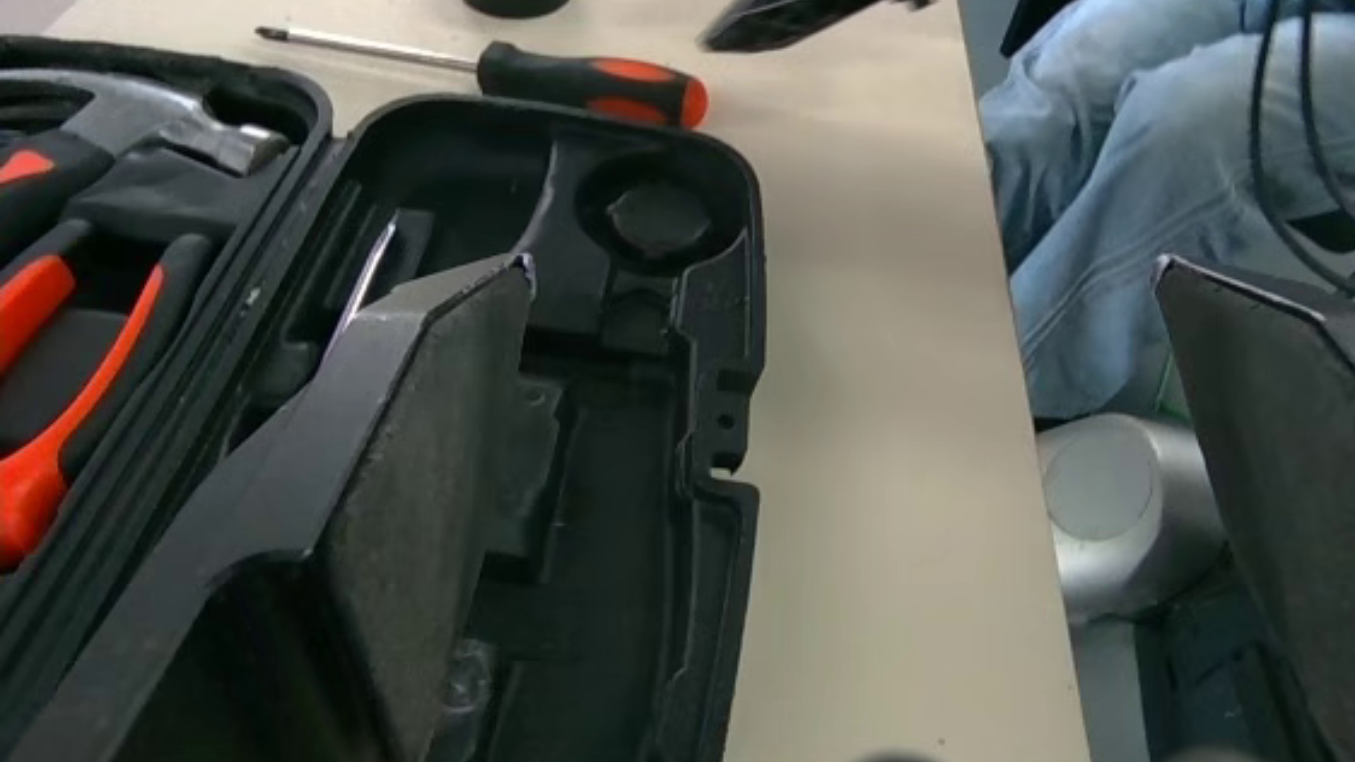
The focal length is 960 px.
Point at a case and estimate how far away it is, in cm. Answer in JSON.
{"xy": [415, 555], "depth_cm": 7.2}
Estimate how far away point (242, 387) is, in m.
0.25
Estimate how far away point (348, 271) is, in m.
0.29
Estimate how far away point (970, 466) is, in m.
0.29
